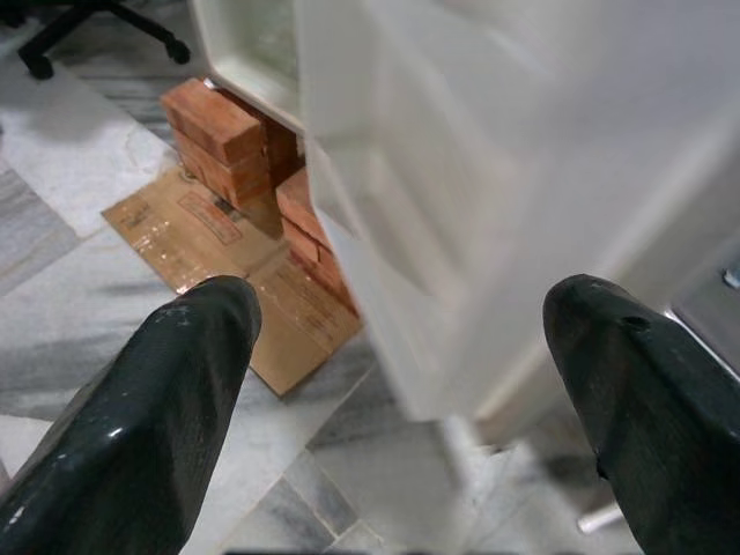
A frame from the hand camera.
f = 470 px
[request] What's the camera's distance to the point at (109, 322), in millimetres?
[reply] approx. 855 mm
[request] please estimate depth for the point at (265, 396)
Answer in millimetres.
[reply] approx. 793 mm
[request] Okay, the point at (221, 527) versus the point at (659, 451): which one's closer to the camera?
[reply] the point at (659, 451)
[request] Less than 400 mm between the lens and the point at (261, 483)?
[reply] nope
